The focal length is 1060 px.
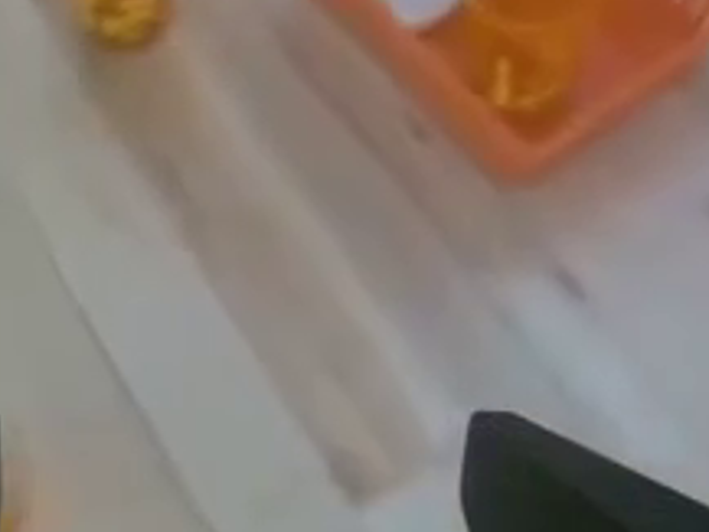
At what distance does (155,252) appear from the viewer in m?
0.38

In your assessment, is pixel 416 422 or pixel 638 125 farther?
pixel 638 125

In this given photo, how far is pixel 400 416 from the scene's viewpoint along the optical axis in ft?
1.18

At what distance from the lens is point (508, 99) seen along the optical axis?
1.278ft

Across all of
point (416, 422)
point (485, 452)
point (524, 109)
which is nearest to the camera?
point (485, 452)

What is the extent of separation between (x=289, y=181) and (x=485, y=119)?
86 mm

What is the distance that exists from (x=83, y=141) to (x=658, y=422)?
0.22m

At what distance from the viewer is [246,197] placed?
39.0 cm

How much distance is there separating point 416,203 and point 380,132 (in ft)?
0.10

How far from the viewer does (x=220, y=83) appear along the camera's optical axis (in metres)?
0.41

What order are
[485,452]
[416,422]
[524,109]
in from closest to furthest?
[485,452] < [416,422] < [524,109]

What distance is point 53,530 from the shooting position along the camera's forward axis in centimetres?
34.7

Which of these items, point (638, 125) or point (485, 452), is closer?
point (485, 452)

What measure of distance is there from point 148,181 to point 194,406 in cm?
8.9

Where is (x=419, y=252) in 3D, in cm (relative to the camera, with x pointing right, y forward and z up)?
(2.1, 38.0, 0.5)

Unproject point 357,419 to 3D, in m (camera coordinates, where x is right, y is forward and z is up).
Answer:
(0.000, 0.360, -0.051)

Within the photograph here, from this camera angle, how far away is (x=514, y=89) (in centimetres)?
39.1

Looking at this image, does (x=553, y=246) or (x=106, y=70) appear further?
(x=106, y=70)

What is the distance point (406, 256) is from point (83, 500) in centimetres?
14.0

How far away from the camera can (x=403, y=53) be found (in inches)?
14.42

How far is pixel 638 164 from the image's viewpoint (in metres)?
0.39

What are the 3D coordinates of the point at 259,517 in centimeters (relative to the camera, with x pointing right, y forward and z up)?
(-3.2, 34.8, -8.3)

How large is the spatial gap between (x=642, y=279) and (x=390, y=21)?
0.392 ft
